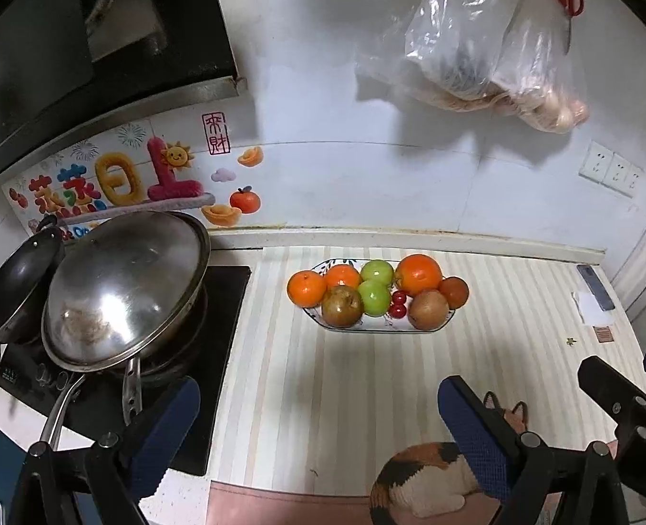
The striped mat at <315, 388> vs the printed cat at <420, 484>: is the first one nearer the camera? Return a boolean.
Answer:
False
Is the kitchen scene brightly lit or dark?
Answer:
Brightly lit
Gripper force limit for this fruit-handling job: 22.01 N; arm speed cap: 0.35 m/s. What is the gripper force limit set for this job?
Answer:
22.01 N
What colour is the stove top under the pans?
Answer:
The stove top is black.
which is nearer, the large orange at <419, 274> or the spot at <414, 451>
Reply in plain English.
Answer:
It's the spot at <414, 451>.
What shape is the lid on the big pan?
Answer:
The lid is round and domed.
